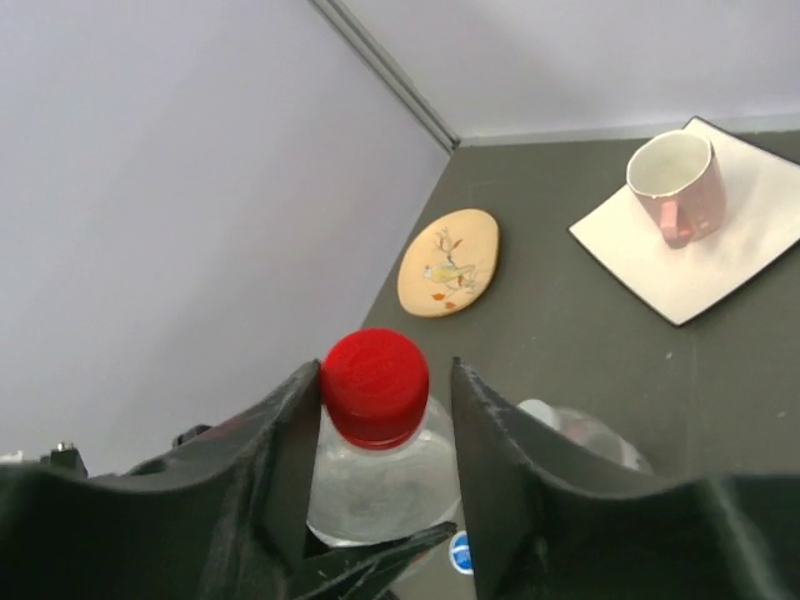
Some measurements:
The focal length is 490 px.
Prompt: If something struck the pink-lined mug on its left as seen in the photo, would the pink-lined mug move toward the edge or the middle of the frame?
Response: the edge

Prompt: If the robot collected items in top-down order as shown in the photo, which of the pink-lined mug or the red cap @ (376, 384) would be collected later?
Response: the red cap

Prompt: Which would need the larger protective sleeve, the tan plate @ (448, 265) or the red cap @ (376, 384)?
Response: the tan plate

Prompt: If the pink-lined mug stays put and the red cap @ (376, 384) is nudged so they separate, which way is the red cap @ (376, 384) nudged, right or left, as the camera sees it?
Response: left

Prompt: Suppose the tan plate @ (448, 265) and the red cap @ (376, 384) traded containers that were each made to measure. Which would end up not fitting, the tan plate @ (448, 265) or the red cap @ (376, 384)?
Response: the tan plate

